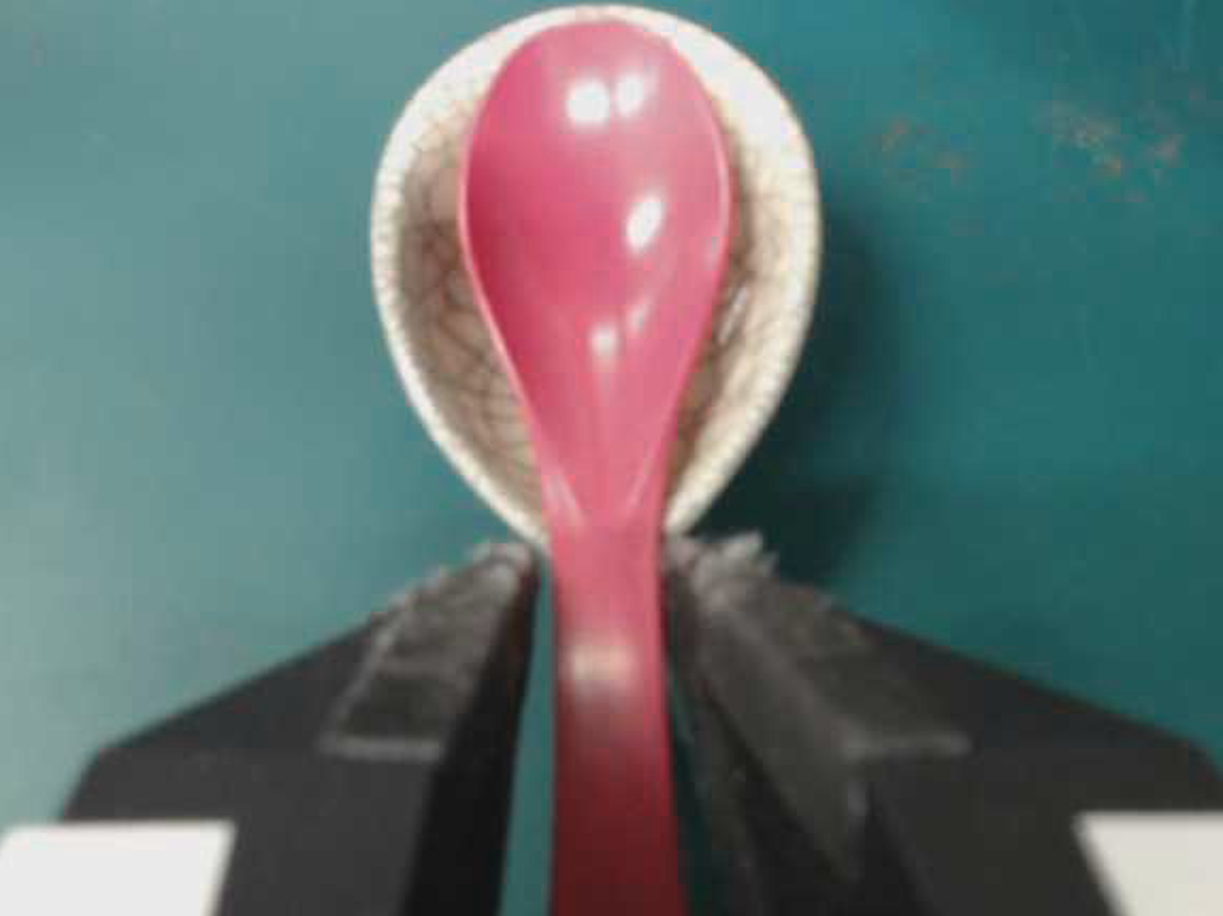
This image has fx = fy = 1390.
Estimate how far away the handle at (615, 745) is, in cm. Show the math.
Physical size ≈ 1.3 cm
Edges: (557, 745), (667, 745)
Size in the image = 667 - 557 = 110 px
Distance from the camera = focal length * physical size / size in the image = 1390 * 1.3 / 110 = 16.4 cm
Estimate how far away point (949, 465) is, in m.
0.207
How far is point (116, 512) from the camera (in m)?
0.209
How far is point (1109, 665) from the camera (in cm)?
19.3
